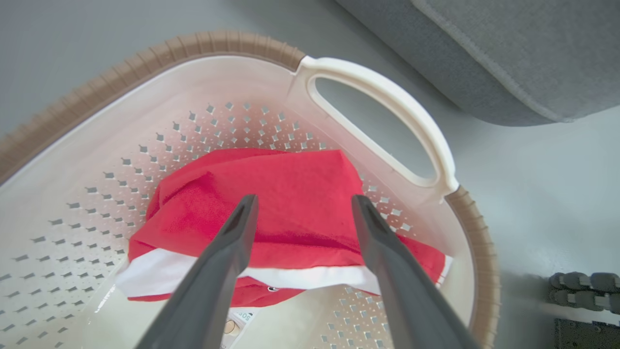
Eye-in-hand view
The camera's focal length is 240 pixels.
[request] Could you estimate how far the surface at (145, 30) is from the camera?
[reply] That's 0.30 metres.
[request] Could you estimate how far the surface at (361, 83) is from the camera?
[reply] That's 0.12 metres.
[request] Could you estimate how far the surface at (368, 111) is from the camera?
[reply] That's 0.35 metres.
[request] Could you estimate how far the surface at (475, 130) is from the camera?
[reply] That's 0.34 metres.
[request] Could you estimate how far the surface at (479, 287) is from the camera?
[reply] That's 0.13 metres.
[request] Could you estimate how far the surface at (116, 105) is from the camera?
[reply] That's 0.13 metres.
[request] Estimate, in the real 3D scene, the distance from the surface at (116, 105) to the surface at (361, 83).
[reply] Straight line: 0.14 metres.
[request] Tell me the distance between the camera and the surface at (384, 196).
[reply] Roughly 0.17 metres.
